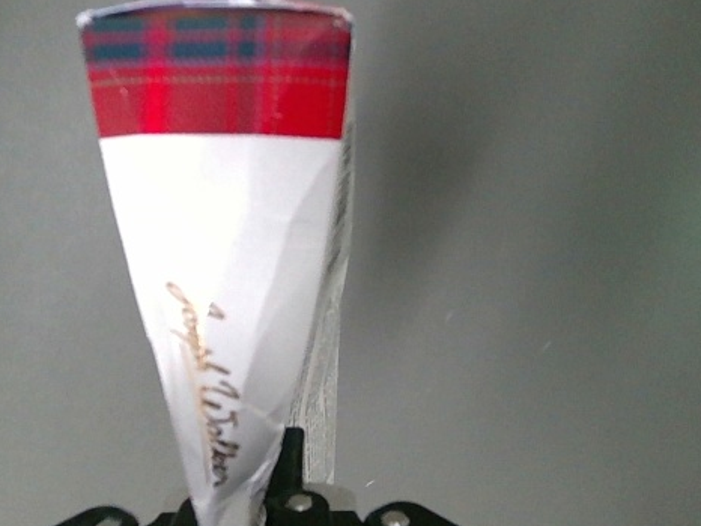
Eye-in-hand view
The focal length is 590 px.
<question>Estimate, in the real 3D scene, the distance from the red cookie box @ (x=220, y=245) to the surface at (x=151, y=263). I need it in mm.</question>
<answer>Roughly 14 mm.</answer>
<question>At what distance from the camera does the surface at (x=42, y=202) appear? I need it in mm.</question>
<answer>Roughly 484 mm.</answer>
<question>Need depth of the red cookie box @ (x=220, y=245) from the camera. I need it in mm.</question>
<answer>Roughly 115 mm.</answer>
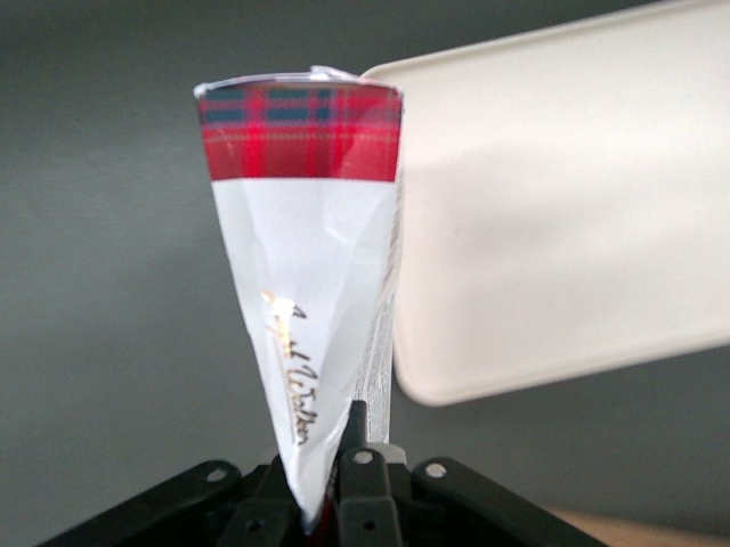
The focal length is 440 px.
<question>Estimate, in the real 3D scene, the distance from the pale beige tray @ (x=569, y=205) to the box @ (x=305, y=262). I need it in mm.</question>
<answer>Roughly 298 mm.</answer>
<question>At what distance from the camera does the box @ (x=305, y=262) appear? I need it in mm.</question>
<answer>Roughly 121 mm.</answer>
<question>Need depth of the surface at (x=5, y=258) from the camera. I need it in mm.</question>
<answer>Roughly 342 mm.</answer>
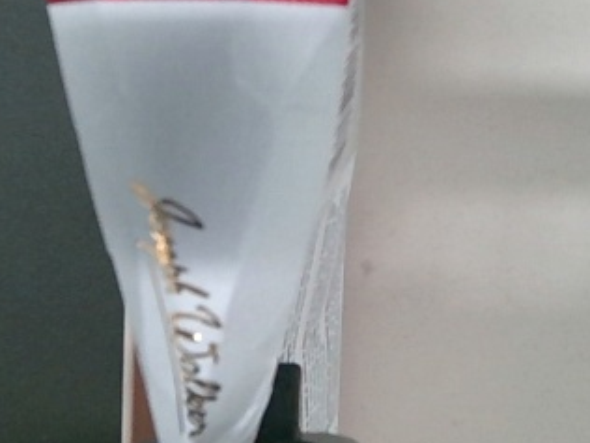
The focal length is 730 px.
<question>Estimate, in the real 3D scene, the distance from the red cookie box @ (x=200, y=174) to the surface at (x=521, y=376). I need it in mm.</question>
<answer>Roughly 164 mm.</answer>
<question>At what distance from the camera does the red cookie box @ (x=200, y=174) appear? I need it in mm.</question>
<answer>Roughly 103 mm.</answer>
<question>Need depth of the surface at (x=245, y=333) from the camera. I need it in mm.</question>
<answer>Roughly 112 mm.</answer>
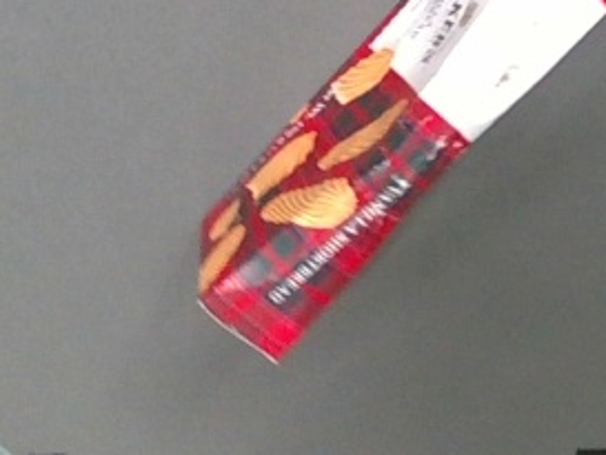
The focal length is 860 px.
<question>Estimate, in the real 3D scene, the distance from the red cookie box @ (x=405, y=125) to the surface at (x=456, y=138). I need it in mm.</question>
<answer>Roughly 20 mm.</answer>
<question>At what distance from the camera does the red cookie box @ (x=405, y=125) appear? I need it in mm.</question>
<answer>Roughly 328 mm.</answer>
<question>Need depth of the surface at (x=160, y=136) from the camera. I need it in mm.</question>
<answer>Roughly 428 mm.</answer>
